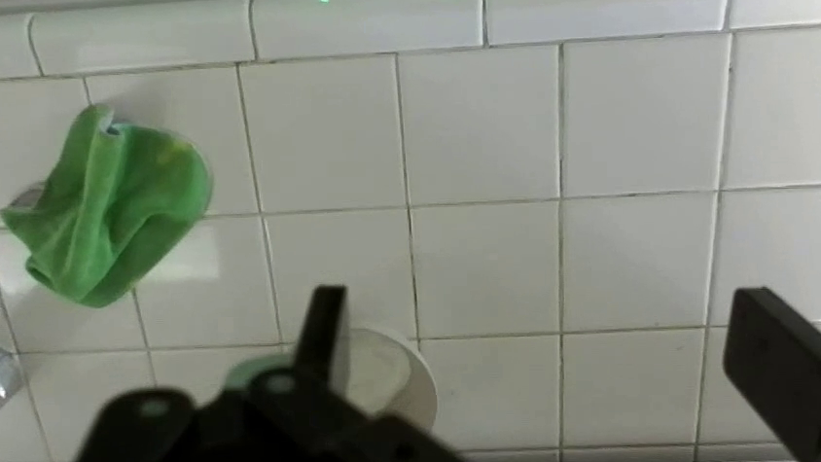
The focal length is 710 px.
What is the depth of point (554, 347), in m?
0.566
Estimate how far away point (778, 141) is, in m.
0.497
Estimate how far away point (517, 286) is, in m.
0.548
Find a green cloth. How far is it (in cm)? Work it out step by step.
Position in the image: (117, 210)
Opposite edges: (42, 284), (167, 133)
Size in pixels = sqrt((167 - 42)^2 + (284 - 133)^2) = 196 px
Actual size ≈ 14.5 cm
Distance from the camera = focal length * actual size / size in pixels = 710 * 14.5 / 196 = 52.5 cm
